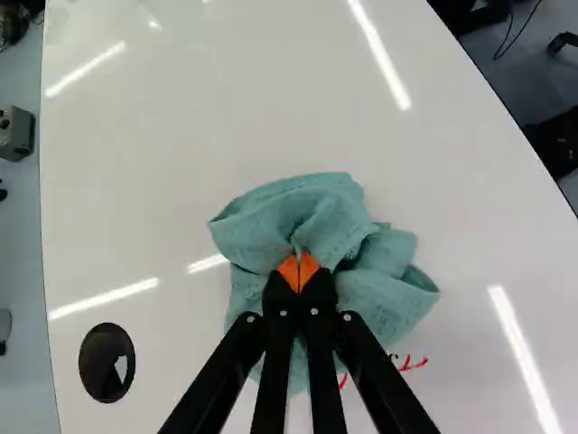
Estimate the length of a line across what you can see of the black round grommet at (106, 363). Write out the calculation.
True size ≈ 8.6 cm
Endpoints: (106, 323), (106, 403)
Apparent size = 403 − 323 = 80 px
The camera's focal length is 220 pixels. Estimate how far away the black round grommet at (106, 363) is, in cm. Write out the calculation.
Distance from the camera = focal length × true size / apparent size = 220 × 8.6 / 80 = 23.6 cm
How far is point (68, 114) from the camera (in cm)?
32.2
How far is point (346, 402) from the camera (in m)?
0.186
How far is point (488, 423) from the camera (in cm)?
16.3
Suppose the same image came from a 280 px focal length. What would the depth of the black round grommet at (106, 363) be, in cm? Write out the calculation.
Distance from the camera = focal length × true size / apparent size = 280 × 8.6 / 80 = 30.1 cm
